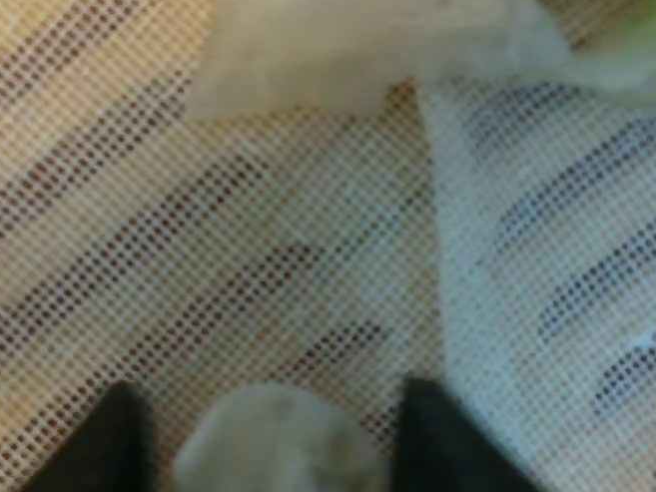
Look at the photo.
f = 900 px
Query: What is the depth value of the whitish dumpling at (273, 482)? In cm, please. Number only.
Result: 11.0
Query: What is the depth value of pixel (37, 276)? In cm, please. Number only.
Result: 11.6
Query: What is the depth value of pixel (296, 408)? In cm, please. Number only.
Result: 11.5
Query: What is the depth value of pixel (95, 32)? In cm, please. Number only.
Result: 11.4
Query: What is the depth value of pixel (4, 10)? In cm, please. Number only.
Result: 11.1
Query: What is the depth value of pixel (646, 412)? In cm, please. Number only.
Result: 13.4
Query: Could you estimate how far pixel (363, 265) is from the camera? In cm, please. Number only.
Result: 12.3
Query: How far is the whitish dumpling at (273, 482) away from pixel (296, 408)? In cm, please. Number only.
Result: 1.0
